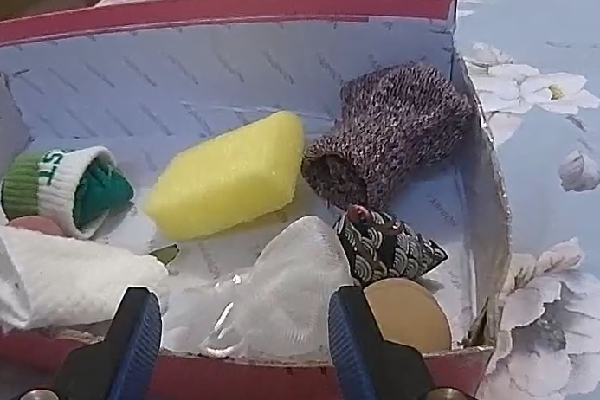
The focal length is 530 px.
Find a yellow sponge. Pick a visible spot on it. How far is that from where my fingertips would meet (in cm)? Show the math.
Where the fingertips would meet: pixel (253, 310), depth ≈ 12.9 cm
Yellow sponge: pixel (230, 172), depth ≈ 22.8 cm
Ahead = object depth - fingertip depth = 22.8 - 12.9 = 9.9 cm
Right of the fingertips ≈ -0.9 cm
Down from the fingertips ≈ -3.3 cm
Straight-line distance = √(ahead² + right² + down²) = √(9.9² + (-0.9)² + (-3.3)²) = 10.5 cm
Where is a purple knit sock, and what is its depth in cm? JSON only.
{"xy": [385, 137], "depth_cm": 21.6}
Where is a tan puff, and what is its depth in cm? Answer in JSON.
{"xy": [408, 314], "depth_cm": 16.1}
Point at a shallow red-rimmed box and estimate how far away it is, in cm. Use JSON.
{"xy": [248, 12], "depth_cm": 25.8}
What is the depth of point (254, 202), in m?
0.222
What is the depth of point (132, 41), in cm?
28.3
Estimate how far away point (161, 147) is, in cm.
31.7
